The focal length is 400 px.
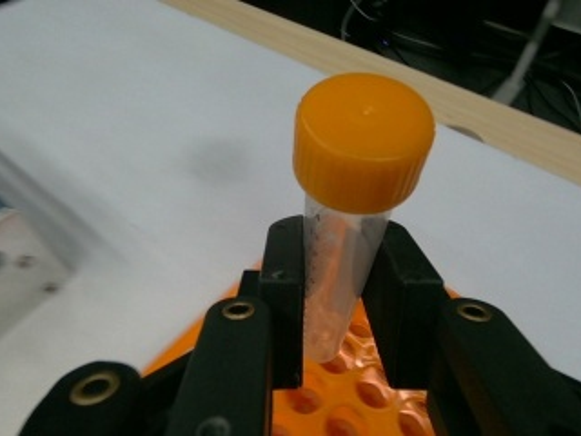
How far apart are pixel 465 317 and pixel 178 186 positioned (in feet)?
0.90

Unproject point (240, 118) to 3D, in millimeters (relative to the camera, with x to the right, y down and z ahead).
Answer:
(-45, -91, 362)

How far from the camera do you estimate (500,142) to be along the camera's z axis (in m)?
0.37

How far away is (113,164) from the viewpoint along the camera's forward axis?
0.33 metres

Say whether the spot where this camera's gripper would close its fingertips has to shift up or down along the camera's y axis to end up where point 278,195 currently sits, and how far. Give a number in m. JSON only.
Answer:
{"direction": "up", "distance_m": 0.024}

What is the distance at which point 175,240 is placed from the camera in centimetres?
28.1

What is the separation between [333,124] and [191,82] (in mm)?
379

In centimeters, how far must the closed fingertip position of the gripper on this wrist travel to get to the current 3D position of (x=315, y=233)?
3.8

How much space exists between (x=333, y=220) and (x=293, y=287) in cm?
1.6

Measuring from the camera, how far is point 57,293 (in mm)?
257

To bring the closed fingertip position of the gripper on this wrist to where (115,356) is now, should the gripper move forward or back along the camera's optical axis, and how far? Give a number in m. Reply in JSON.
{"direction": "forward", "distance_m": 0.119}

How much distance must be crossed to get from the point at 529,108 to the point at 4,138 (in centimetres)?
159.5

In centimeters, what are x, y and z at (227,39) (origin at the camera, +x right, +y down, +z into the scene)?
(-7.1, -20.3, 44.6)

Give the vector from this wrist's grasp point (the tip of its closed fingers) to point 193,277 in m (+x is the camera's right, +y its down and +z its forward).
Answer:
(-0.074, 0.033, 0.151)

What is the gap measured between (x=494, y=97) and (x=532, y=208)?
1343 mm

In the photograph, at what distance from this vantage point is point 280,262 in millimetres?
80

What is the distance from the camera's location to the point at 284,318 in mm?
75

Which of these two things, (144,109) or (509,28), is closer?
(144,109)

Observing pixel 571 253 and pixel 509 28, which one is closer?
pixel 571 253

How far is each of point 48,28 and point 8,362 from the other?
409 mm

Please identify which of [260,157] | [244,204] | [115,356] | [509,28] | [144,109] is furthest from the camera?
[509,28]

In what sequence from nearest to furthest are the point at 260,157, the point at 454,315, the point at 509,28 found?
the point at 454,315 < the point at 260,157 < the point at 509,28

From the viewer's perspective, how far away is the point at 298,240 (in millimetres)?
88

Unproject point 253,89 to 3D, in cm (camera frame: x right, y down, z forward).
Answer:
(-3.6, -12.6, 38.8)

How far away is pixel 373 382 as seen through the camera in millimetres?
177

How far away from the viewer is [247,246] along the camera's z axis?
27.7 cm

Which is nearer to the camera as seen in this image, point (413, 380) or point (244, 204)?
point (413, 380)
